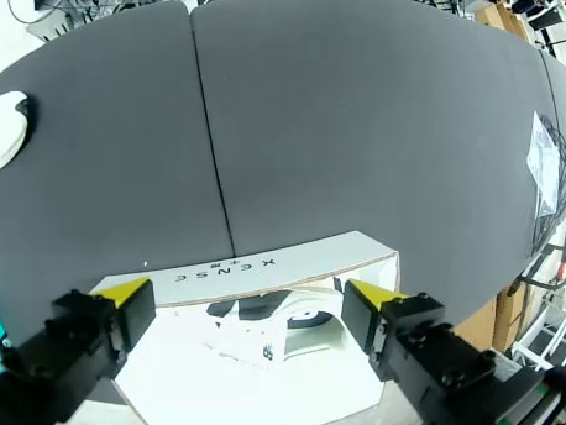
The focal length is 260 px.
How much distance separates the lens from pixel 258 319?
26.2 cm

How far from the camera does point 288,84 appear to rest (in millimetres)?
314

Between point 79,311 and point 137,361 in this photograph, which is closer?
point 79,311

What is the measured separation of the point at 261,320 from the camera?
0.853 feet

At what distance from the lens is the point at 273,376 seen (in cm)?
37.0

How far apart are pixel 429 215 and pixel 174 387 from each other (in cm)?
51.1

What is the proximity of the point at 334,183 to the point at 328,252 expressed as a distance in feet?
0.319

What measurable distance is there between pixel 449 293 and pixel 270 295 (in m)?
0.403

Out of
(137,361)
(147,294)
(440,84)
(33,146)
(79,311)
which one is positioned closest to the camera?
(79,311)

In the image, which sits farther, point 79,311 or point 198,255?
point 198,255

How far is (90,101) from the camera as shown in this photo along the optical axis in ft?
0.860

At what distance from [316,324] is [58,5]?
4.385 feet

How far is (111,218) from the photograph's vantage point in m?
0.297

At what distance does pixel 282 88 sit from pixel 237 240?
0.208 metres

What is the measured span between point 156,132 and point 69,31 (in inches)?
10.00

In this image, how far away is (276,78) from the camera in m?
0.310

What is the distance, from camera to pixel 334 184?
34.9cm

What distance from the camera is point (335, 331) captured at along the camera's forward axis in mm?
307

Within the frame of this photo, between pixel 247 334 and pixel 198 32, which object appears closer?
pixel 247 334

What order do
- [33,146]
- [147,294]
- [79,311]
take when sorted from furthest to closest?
[33,146]
[147,294]
[79,311]

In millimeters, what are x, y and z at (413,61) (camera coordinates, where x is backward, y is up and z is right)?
(-345, 244, 231)

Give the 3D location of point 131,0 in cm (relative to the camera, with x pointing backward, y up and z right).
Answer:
(-68.9, 90.5, -61.1)

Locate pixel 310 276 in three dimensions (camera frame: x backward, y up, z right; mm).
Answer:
(-260, -65, 29)
